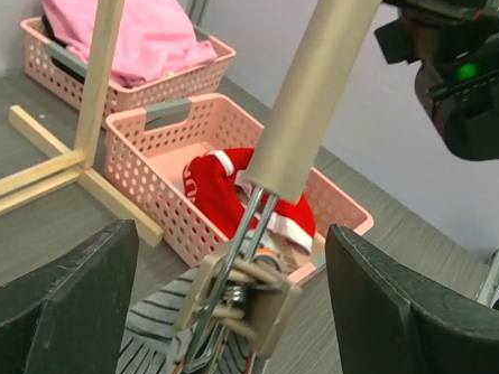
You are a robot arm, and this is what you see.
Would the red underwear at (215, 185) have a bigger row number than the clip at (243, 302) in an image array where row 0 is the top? no
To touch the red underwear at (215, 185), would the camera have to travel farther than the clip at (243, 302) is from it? yes
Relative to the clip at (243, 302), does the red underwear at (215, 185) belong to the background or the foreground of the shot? the background
